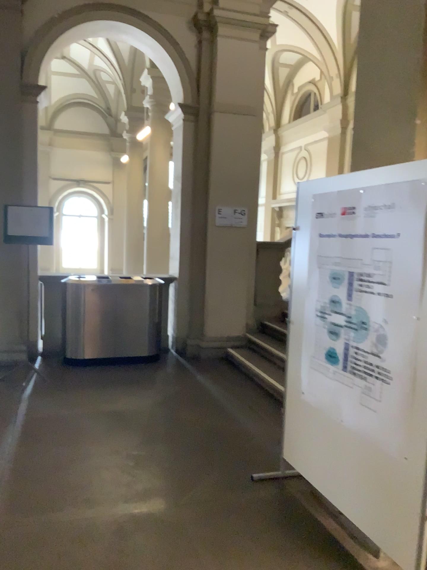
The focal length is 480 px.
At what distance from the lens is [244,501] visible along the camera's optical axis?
2.85m

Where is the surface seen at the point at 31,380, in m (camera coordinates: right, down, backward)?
(-1.84, 0.98, -4.80)

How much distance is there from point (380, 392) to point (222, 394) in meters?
2.64

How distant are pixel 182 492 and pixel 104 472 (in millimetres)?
567

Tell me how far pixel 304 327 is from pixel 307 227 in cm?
62

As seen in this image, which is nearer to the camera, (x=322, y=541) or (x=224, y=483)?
(x=322, y=541)

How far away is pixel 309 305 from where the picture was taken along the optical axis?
2898mm

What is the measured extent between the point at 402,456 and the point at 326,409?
61 cm

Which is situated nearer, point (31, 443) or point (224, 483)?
point (224, 483)

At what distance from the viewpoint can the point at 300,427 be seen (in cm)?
300

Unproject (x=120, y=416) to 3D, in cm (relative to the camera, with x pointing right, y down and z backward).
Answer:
(-80, 113, -406)

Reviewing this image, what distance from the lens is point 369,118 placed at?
263cm

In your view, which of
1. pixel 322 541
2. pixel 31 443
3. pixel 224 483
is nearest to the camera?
pixel 322 541

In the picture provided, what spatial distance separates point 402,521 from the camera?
2107 mm

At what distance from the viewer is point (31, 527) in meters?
2.53

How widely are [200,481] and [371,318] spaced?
1.58 meters

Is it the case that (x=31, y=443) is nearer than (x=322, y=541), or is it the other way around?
(x=322, y=541)

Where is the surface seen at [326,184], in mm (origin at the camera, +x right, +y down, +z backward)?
(632, -552, -2678)

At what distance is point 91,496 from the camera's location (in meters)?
2.84

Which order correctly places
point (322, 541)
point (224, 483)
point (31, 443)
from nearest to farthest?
1. point (322, 541)
2. point (224, 483)
3. point (31, 443)

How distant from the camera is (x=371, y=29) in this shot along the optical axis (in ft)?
8.61

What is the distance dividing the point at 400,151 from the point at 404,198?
0.39 metres

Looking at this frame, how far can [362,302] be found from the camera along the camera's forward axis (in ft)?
7.81
